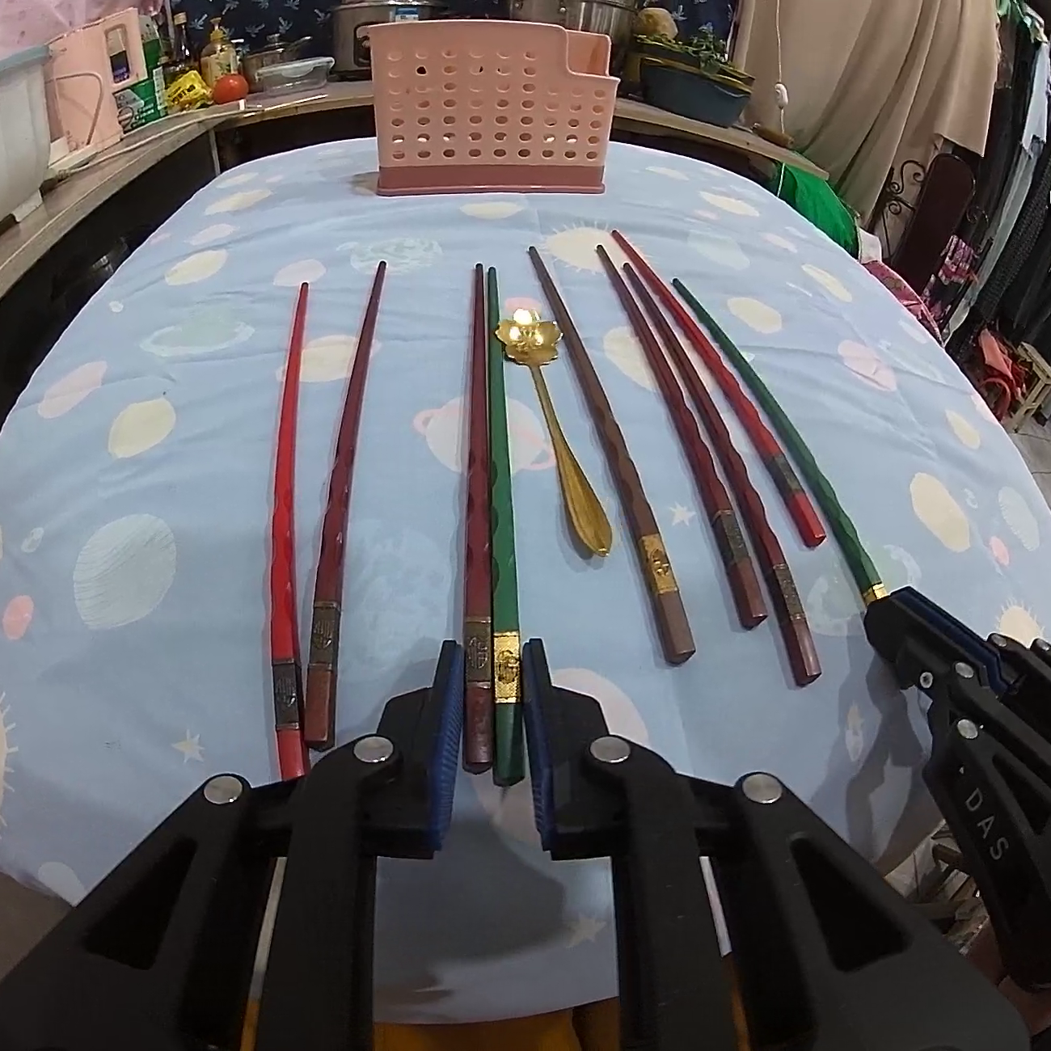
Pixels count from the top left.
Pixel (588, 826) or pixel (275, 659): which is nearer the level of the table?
Pixel (275, 659).
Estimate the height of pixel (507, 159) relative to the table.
2.6 cm.
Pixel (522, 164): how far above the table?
2.2 cm.
